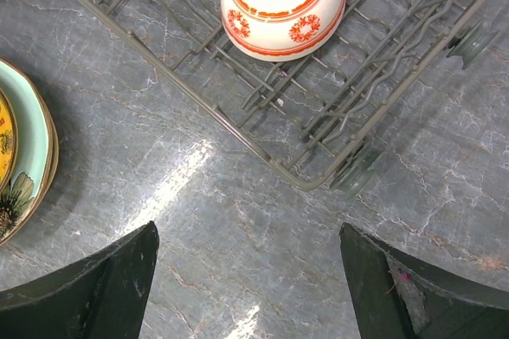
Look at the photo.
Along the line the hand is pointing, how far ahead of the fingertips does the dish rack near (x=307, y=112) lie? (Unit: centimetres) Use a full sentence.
The along-axis distance from the fingertips to the dish rack near (x=307, y=112) works out to 17.5 cm.
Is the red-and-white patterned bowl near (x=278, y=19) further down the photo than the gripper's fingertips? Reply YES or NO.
NO.
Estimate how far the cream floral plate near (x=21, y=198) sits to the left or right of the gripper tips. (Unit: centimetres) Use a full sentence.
The left/right gap between the gripper fingers and the cream floral plate near (x=21, y=198) measures 21.4 cm left.
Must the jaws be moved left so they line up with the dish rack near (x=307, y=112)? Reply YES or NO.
NO
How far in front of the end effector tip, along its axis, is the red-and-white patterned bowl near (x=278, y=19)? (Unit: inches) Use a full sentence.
Measured along the approach axis, the fingertips are short of the red-and-white patterned bowl near (x=278, y=19) by 7.7 in.
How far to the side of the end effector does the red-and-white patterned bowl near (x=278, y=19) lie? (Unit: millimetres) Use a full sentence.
The lateral move that lines the hand up with the red-and-white patterned bowl near (x=278, y=19) is 23 mm right.
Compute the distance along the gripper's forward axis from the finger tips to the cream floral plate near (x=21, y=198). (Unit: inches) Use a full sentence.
The gripper's remaining advance to be level with the cream floral plate near (x=21, y=198) is 4.5 in.
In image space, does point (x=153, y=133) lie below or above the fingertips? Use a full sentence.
In the image, point (x=153, y=133) is above the fingertips.
